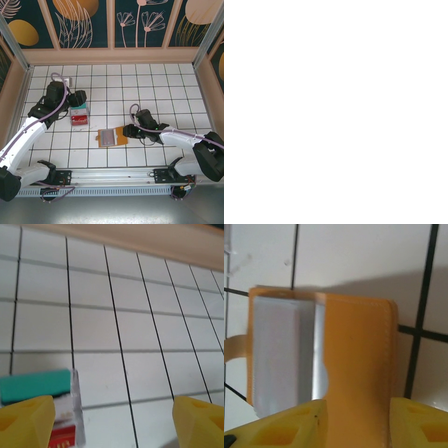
Need the left-right offset of the open card holder at (359, 356) wrt the fingertips. Give it in cm.
-> right: 0.1 cm
What depth does the camera see the open card holder at (359, 356) at?
(1) 12.3 cm (2) 8.4 cm (3) 5.8 cm (4) 17.8 cm
-> (1)
What's the vertical misalignment between the gripper heading and the open card holder at (359, 356), seen in the wrist cam, in cm?
-> up: 0.2 cm
